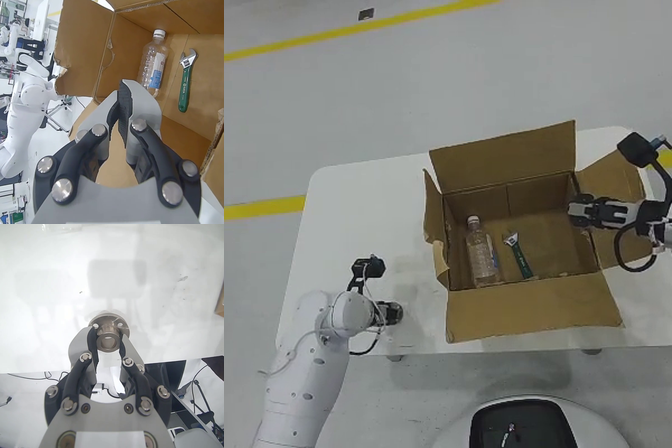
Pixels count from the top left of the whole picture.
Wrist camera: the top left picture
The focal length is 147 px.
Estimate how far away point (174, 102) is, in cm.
38.2
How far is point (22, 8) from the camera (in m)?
6.488
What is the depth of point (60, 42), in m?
0.323
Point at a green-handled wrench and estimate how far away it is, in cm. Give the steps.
Position in the image: (186, 79)
Opposite edges: (179, 110), (190, 49)
Span in the image = sqrt((190 - 179)**2 + (110 - 49)**2) = 62 px
Physical span ~ 15.5 cm
Distance = focal length * physical span / span in the image = 147 * 15.5 / 62 = 36.8 cm
